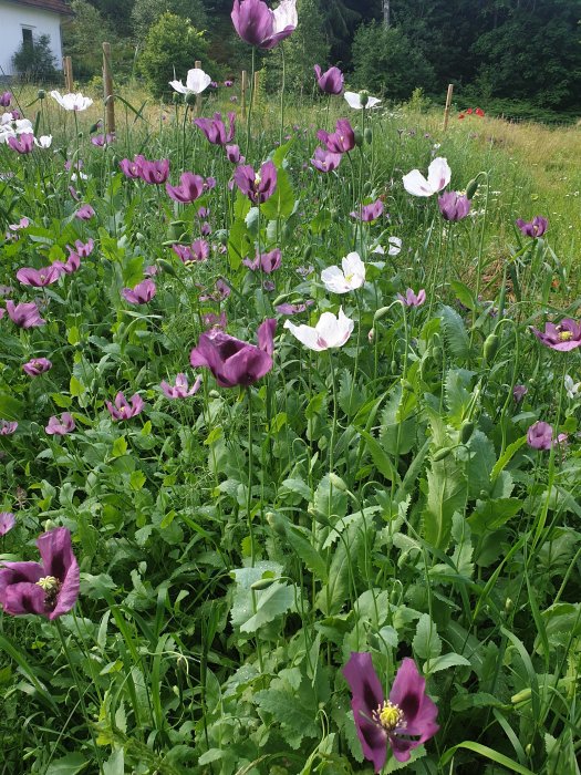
[request] In the real world, how long is the white poppy flower near x=323, y=331?
[reply] 0.09 m.
[request] What's the range from the camera to the white poppy flower near x=323, y=331?
[reply] 1.44 m.
